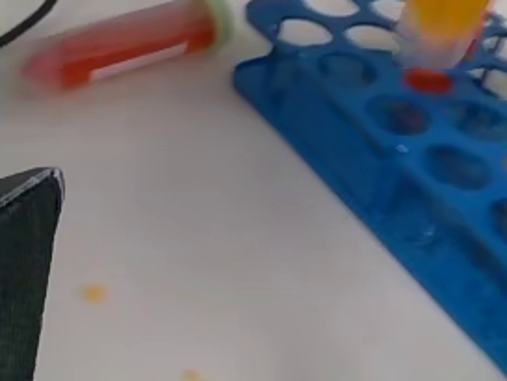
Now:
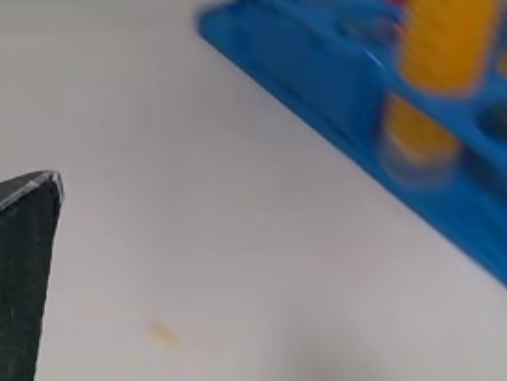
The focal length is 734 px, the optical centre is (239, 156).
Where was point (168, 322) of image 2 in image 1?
[198, 370]
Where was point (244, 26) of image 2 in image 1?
[277, 85]
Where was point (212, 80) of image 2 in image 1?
[244, 137]
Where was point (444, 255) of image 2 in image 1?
[443, 330]
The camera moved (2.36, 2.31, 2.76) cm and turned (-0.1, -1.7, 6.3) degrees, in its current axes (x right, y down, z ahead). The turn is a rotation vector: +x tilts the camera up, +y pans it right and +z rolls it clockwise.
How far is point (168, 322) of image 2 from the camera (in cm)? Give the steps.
Same point in image 1: (198, 370)
Lens distortion: small
With the camera's turn undone = (198, 370) rotated by (0.1, 1.7, -6.3) degrees = (243, 370)
Disparity in x = 243 - 168 = 75 px
Pixels from centre = 243 - 239 = 4 px
Depth = (focal length × move right - pixels from centre × move ahead) / disparity = (734 × 2.36 - 4 × 2.76) / 75 = (1732.24 - 11.04) / 75 = 1721.2 / 75 = 22.9 cm
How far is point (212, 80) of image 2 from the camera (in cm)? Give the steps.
Same point in image 1: (244, 137)
Lens distortion: small
With the camera's turn undone = (244, 137) rotated by (0.1, 1.7, -6.3) degrees = (264, 134)
Disparity in y = 134 - 80 = 54 px
Pixels from centre = 134 - 156 = -22 px
Depth = (focal length × move down - pixels from centre × move ahead) / disparity = (734 × 2.31 - (-22) × 2.76) / 54 = (1695.54 - (-60.72)) / 54 = 1756.26 / 54 = 32.5 cm
